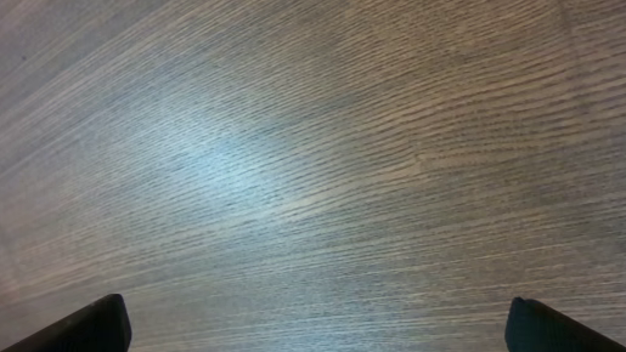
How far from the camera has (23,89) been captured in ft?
1.039

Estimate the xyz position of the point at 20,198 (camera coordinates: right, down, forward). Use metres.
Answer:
(-0.244, 0.019, 0.335)

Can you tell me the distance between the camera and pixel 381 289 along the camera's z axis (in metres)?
0.212

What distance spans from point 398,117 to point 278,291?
0.125 m

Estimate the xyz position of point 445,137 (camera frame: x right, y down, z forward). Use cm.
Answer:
(6.5, -1.9, 18.9)

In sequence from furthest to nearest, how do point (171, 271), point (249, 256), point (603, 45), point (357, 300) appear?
point (171, 271)
point (249, 256)
point (357, 300)
point (603, 45)

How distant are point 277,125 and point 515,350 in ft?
0.546

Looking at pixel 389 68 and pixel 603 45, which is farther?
pixel 389 68

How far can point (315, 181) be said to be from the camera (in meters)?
0.221

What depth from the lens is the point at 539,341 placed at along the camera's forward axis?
81 mm

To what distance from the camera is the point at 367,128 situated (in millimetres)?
205

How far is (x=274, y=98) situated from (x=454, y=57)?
0.324 ft

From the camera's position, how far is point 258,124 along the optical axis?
0.231 meters

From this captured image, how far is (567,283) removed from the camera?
175 millimetres

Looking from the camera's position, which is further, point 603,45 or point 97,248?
point 97,248

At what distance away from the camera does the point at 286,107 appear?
222mm

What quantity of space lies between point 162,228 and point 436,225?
0.597 ft

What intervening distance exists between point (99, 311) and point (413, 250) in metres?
0.153

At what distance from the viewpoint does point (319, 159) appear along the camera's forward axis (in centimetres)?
21.8

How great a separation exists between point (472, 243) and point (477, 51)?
3.60 inches

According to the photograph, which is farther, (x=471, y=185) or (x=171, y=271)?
(x=171, y=271)

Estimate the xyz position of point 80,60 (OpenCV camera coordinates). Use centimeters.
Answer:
(-16.6, -8.3, 28.6)

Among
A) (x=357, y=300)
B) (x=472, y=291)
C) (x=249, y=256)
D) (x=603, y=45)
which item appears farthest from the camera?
(x=249, y=256)
